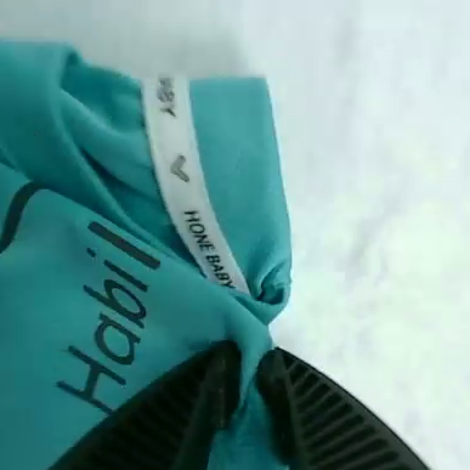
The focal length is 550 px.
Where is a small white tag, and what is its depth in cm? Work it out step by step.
Location: (165, 94)
Edge pixels: (157, 80), (216, 281)
Span in the image = √((216 − 157)² + (281 − 80)²) = 209 px
Actual span ≈ 4.8 cm
Distance from the camera = focal length × actual span ÷ span in the image = 550 × 4.8 ÷ 209 = 12.6 cm
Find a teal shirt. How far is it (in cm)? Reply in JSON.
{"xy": [44, 288], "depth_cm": 13.3}
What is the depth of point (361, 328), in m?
0.160
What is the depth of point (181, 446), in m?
0.100
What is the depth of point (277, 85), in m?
0.129
